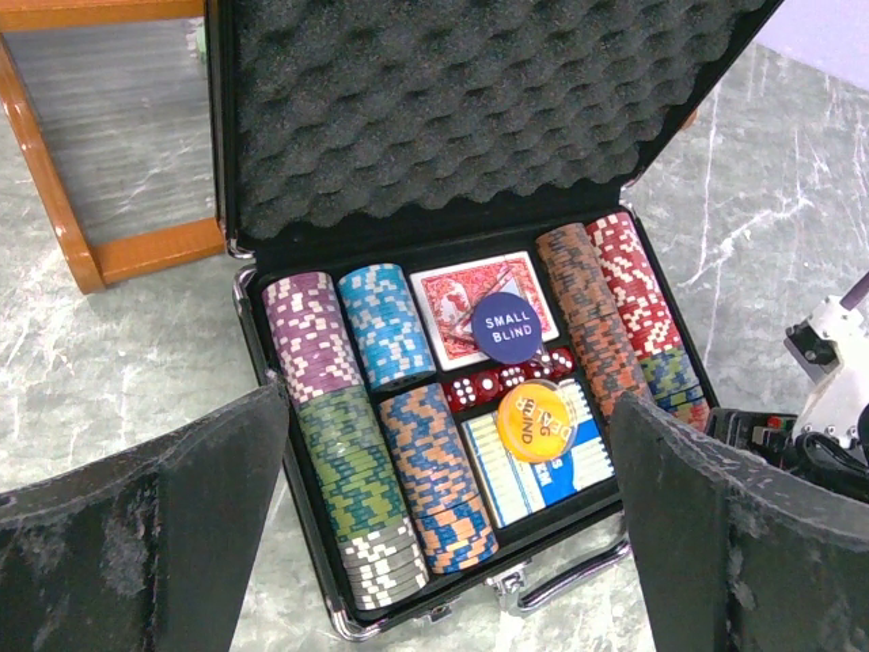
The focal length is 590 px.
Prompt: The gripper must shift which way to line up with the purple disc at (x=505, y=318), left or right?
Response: right

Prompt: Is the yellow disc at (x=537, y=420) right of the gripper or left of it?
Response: right

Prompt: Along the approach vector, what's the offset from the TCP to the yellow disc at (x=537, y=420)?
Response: 0.104 m

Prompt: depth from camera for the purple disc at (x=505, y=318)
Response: 0.374 m

